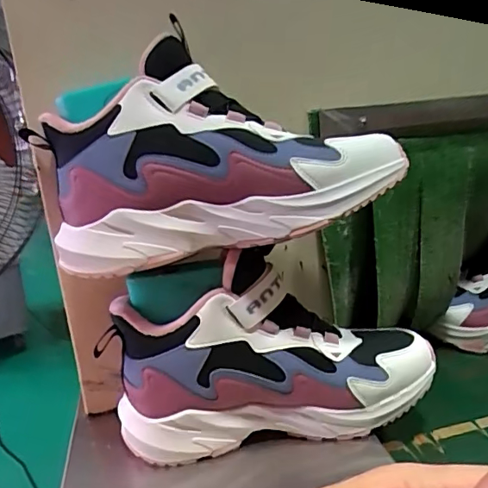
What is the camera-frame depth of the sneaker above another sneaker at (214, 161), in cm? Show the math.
Edges: (55, 252), (403, 148)
True size across the line of sight ≈ 25.9 cm
Size in the image = √((403 − 55)² + (252 − 148)²) = 363 px
Focal length ≈ 510 px
Distance from the camera = focal length × true size / size in the image = 510 × 25.9 / 363 = 36.4 cm
